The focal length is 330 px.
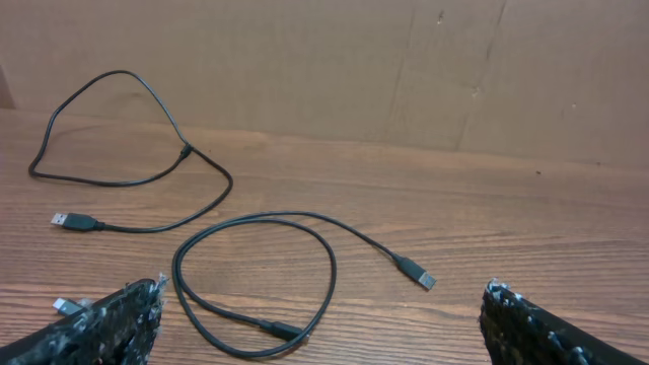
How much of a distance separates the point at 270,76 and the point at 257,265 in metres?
0.362

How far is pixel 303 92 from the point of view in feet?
1.928

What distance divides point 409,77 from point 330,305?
17.11 inches

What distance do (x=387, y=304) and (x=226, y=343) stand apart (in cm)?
14.4

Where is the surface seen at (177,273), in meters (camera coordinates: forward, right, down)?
(0.306, -0.138, 0.084)

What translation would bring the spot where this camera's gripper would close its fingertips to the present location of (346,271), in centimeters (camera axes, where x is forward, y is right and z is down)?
(24.1, 2.2, 5.6)

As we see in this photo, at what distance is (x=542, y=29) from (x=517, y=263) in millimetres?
415

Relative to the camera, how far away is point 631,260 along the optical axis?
1.319 ft

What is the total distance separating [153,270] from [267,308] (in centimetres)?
11.7

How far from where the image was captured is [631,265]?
394 millimetres

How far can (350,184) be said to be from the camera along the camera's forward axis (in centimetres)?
48.8

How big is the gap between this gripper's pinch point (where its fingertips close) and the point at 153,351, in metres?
0.217

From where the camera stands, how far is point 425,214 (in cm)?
44.0

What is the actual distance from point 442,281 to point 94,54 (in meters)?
0.634

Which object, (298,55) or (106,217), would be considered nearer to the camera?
(106,217)

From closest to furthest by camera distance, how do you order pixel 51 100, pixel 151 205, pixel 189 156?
pixel 151 205 → pixel 189 156 → pixel 51 100

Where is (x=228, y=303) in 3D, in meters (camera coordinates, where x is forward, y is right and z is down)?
(0.288, -0.085, 0.106)

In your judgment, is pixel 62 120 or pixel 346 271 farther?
pixel 62 120

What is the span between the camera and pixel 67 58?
1.800 feet

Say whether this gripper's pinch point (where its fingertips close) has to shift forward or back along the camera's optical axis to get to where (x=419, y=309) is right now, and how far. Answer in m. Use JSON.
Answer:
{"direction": "forward", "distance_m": 0.208}

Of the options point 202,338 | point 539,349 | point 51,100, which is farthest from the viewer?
point 51,100

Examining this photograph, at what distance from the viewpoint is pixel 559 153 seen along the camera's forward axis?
66.2cm

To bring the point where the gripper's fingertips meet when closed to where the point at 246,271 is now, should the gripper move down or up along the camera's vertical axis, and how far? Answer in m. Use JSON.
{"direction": "down", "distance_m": 0.052}

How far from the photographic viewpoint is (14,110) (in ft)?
1.910

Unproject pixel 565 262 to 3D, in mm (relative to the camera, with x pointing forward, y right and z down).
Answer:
(386, 284, 94)

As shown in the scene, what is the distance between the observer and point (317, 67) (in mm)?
567

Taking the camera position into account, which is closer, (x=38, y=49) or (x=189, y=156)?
(x=189, y=156)
